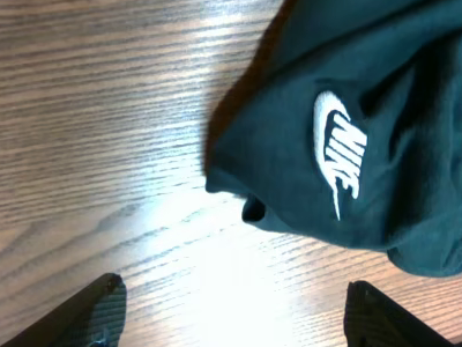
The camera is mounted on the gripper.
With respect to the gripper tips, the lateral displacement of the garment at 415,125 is 8.5 cm right.
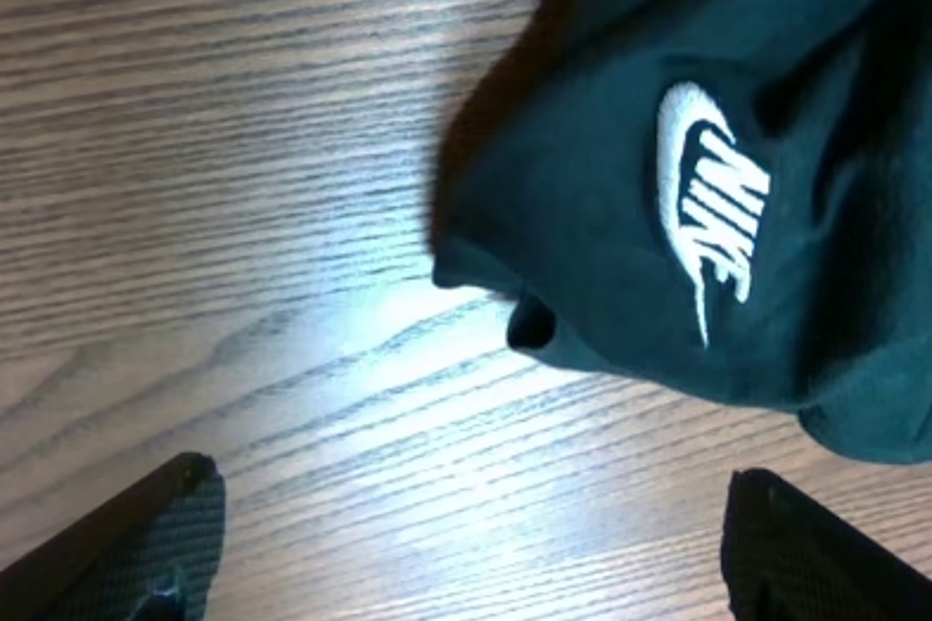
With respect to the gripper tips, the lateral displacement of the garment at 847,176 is 8.4 cm right.
